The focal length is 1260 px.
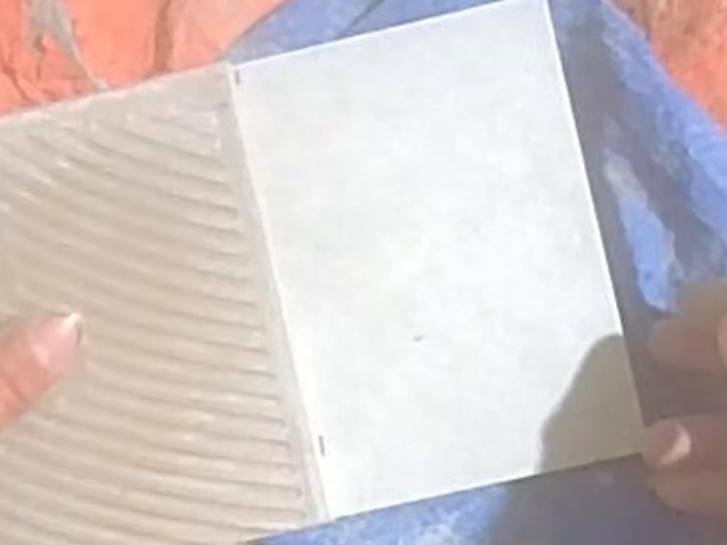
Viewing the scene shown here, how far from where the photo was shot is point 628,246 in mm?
407

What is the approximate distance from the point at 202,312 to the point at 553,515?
12.9cm

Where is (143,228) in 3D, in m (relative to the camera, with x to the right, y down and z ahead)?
(-0.068, -0.014, 0.390)

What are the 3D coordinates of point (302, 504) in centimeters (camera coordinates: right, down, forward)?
(-1.9, 7.2, 39.1)

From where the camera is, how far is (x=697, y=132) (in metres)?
0.40

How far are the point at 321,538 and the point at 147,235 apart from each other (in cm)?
11.3

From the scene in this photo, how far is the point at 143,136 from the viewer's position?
390 mm

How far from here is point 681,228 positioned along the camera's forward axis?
1.325 ft

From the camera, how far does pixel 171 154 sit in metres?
0.39

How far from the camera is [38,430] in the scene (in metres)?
0.39

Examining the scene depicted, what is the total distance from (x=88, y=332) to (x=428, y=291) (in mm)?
108

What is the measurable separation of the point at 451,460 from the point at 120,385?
0.351 feet

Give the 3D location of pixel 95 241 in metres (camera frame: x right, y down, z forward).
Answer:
(-0.084, -0.010, 0.390)

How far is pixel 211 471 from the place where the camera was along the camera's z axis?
1.289 ft

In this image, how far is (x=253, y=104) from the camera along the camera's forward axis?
397 mm

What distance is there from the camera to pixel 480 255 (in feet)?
1.31

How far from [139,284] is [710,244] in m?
0.18

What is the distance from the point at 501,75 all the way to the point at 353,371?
10.4 centimetres
